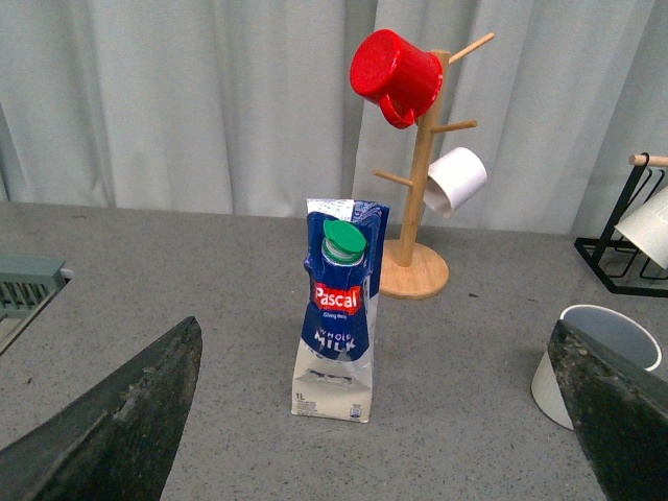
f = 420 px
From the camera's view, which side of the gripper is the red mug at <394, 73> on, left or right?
right
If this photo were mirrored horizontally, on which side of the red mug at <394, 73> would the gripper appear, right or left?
right
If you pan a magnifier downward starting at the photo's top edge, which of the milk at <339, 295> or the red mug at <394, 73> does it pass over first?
the red mug
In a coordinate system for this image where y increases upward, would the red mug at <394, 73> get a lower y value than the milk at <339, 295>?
no
